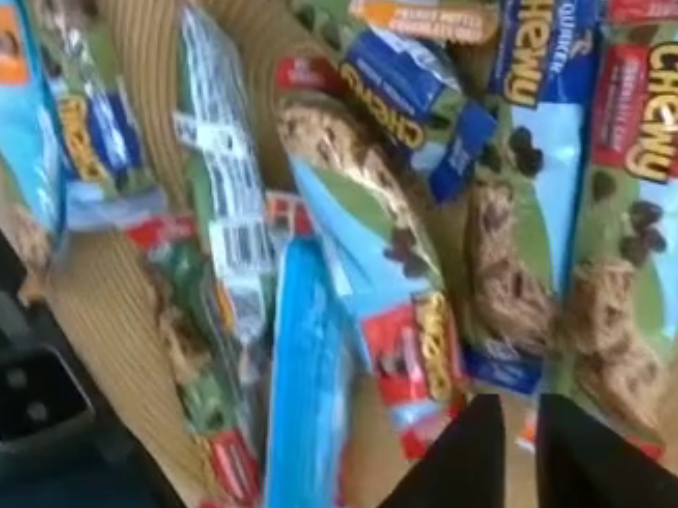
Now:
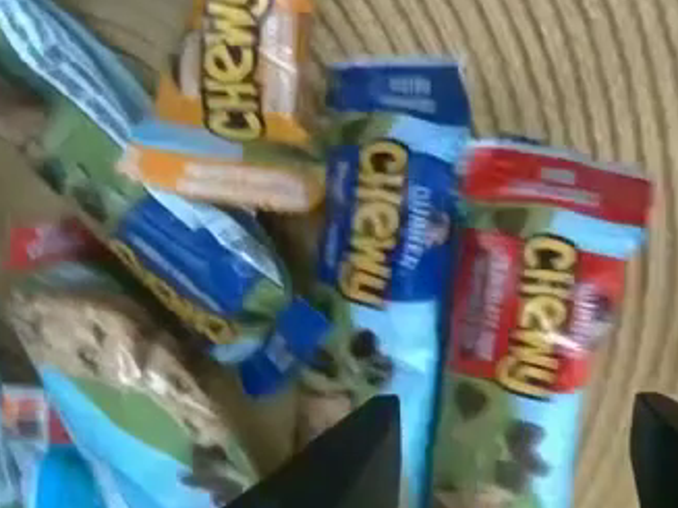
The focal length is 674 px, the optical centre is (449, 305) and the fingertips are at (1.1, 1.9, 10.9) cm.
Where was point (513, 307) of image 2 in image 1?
[640, 105]
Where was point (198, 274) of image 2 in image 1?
[401, 87]
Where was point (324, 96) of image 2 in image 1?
out of view
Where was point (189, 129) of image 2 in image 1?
out of view
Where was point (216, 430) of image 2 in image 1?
[409, 217]
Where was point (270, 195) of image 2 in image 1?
[457, 30]
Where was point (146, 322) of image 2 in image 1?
[364, 136]
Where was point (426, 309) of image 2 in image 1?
[572, 113]
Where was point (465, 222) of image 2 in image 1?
[607, 40]
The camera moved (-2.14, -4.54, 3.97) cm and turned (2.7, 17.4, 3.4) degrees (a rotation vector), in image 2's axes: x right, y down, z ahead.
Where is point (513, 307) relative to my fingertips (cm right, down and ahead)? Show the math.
Same point in image 1: (640, 105)
Lens distortion: small
Without the rotation = (640, 105) rotated by (-2.7, -17.4, -3.4) degrees = (419, 141)
Parallax in y = 141 - 307 = -166 px
Pixels from centre = 141 - 305 = -164 px
Depth = (focal length * move down - pixels from centre * move ahead) / parallax = (674 * (-4.54) - (-164) * 3.97) / (-166) = (-3059.96 - (-651.08)) / (-166) = -2408.88 / (-166) = 14.5 cm
Right of the camera = (x - centre x) * depth / focal length = (513 - 449) * 14.5 / 674 = 1.4 cm
Down from the camera = (y - centre y) * depth / focal length = (307 - 305) * 14.5 / 674 = 0.0 cm
Offset = (right, down, depth) - fingertips = (1.4, 0.0, 14.5) - (1.1, 1.9, 10.9) = (0.3, -1.9, 3.6) cm
Would closing now pinch that exact spot? no
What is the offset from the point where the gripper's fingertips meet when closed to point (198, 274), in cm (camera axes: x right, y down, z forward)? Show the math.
Same point in image 1: (401, 87)
Lens distortion: small
Without the rotation = (401, 87) rotated by (-2.7, -17.4, -3.4) degrees = (173, 117)
Parallax in y = 117 - 274 = -157 px
Pixels from centre = 117 - 305 = -188 px
Depth = (focal length * move down - pixels from centre * move ahead) / parallax = (674 * (-4.54) - (-188) * 3.97) / (-157) = (-3059.96 - (-746.36)) / (-157) = -2313.6 / (-157) = 14.7 cm
Right of the camera = (x - centre x) * depth / focal length = (198 - 449) * 14.7 / 674 = -5.5 cm
Down from the camera = (y - centre y) * depth / focal length = (274 - 305) * 14.7 / 674 = -0.7 cm
Offset = (right, down, depth) - fingertips = (-5.5, -0.7, 14.7) - (1.1, 1.9, 10.9) = (-6.6, -2.6, 3.8) cm
Would closing now pinch that exact spot? no
